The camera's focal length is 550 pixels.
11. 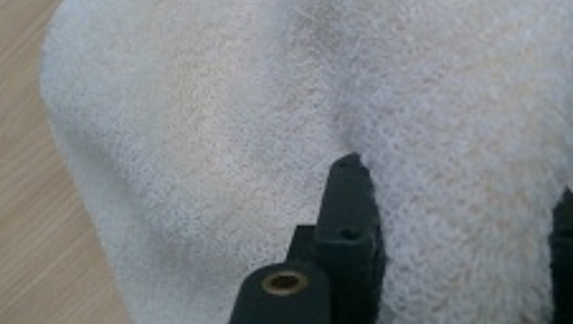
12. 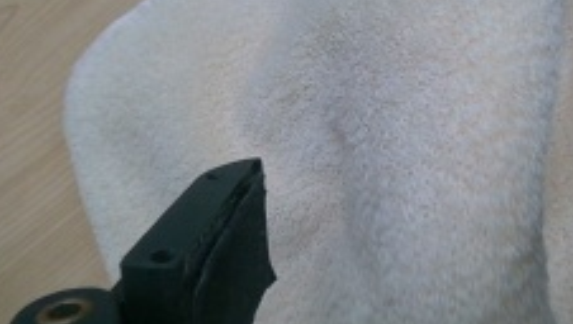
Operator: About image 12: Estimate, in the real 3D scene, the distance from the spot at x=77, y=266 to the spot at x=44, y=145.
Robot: 54 mm.
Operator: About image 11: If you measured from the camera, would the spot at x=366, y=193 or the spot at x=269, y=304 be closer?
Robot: The spot at x=269, y=304.
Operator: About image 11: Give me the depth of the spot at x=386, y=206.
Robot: 89 mm.
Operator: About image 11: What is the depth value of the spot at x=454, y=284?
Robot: 76 mm.
